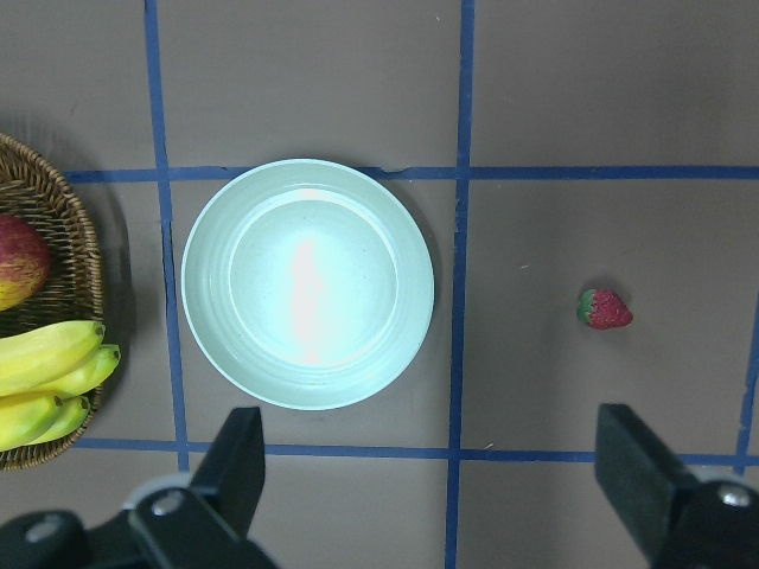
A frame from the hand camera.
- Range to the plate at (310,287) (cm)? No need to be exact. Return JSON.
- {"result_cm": 44}
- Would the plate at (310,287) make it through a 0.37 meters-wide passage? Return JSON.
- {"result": true}
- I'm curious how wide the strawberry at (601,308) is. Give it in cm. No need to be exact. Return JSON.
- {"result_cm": 4}
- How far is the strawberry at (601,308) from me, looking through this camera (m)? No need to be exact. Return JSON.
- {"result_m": 0.41}
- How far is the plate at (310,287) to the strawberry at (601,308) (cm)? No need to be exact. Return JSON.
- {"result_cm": 22}
